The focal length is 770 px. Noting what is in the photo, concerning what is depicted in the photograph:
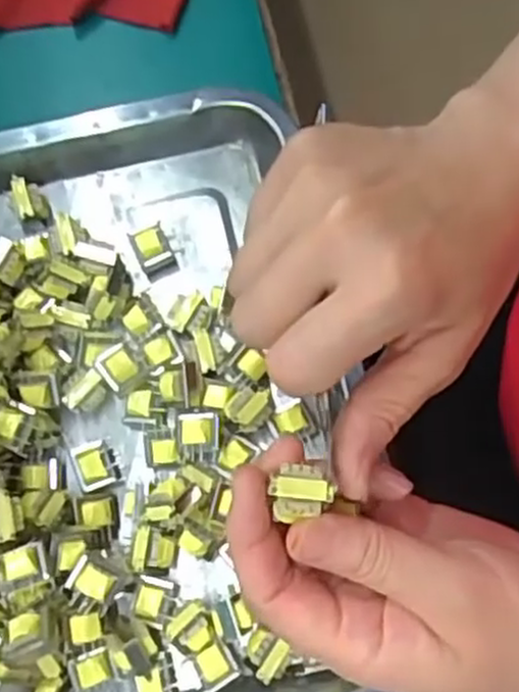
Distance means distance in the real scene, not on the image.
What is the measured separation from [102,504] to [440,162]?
0.195 meters

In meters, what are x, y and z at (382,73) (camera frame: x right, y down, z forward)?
(0.281, -0.618, 1.769)

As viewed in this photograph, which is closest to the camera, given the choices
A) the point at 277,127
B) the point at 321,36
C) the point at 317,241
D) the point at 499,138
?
the point at 317,241

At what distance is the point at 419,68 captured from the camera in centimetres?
180.5

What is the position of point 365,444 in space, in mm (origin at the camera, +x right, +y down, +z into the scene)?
(33, 31, 237)

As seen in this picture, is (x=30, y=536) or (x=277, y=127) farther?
(x=277, y=127)

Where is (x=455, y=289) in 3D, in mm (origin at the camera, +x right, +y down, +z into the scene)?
(59, -17, 232)

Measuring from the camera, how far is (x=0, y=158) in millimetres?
368

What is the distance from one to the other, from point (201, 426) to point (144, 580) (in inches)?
2.72

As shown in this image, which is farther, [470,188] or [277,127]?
[277,127]

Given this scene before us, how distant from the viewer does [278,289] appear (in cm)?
23.9

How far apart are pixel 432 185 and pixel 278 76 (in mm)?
189

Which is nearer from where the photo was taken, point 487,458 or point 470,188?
point 470,188

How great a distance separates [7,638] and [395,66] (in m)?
1.706

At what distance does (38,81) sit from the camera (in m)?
0.408

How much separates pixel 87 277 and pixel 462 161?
0.587ft

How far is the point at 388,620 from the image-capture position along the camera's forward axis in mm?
239

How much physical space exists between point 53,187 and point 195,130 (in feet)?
0.252

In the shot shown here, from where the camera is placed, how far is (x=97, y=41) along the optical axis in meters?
0.409

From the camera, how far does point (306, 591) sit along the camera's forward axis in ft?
0.790

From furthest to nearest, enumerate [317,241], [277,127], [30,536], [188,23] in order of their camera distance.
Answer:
[188,23]
[277,127]
[30,536]
[317,241]

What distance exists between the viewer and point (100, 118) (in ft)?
1.211

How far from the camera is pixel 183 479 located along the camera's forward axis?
319mm
